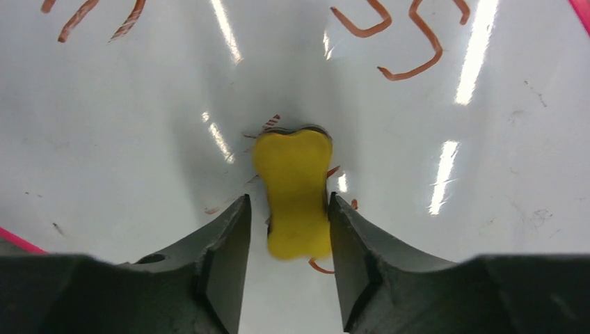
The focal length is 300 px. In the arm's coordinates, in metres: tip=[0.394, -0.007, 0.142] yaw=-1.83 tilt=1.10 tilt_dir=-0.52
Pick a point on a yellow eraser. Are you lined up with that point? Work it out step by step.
Yellow eraser: pixel (293, 188)
Where the gripper would land, going straight down: (290, 201)
Offset right in the image ~ -0.006 m
Offset up in the image ~ 0.006 m
Image right, in the arm's axes = (cos(yaw), sin(yaw)) = (cos(-1.83), sin(-1.83)) = (-0.256, -0.967)
Image up, in the arm's axes = (-sin(yaw), cos(yaw)) = (0.967, -0.256)
Move = offset right * image right + offset up * image up = -0.006 * (-0.256, -0.967) + 0.006 * (0.967, -0.256) = (0.007, 0.004) m
New position = tip + move = (0.394, -0.007) + (0.007, 0.004) = (0.401, -0.003) m
Length of the move = sqrt(0.007**2 + 0.004**2) = 0.008 m
Lined up (within 0.02 m)? 0.008 < 0.02, so yes
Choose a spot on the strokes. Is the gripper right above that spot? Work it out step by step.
Strokes: pixel (433, 40)
Where the gripper would land, going straight down: (290, 201)
Offset right in the image ~ 0.047 m
Offset up in the image ~ 0.072 m
Image right, in the arm's axes = (cos(yaw), sin(yaw)) = (cos(-1.83), sin(-1.83)) = (-0.256, -0.967)
Image up, in the arm's axes = (-sin(yaw), cos(yaw)) = (0.967, -0.256)
Move = offset right * image right + offset up * image up = 0.047 * (-0.256, -0.967) + 0.072 * (0.967, -0.256) = (0.058, -0.064) m
New position = tip + move = (0.394, -0.007) + (0.058, -0.064) = (0.452, -0.071) m
Length of the move = sqrt(0.058**2 + (-0.064)**2) = 0.086 m
Lined up (within 0.02 m)? 0.086 >= 0.02, so no
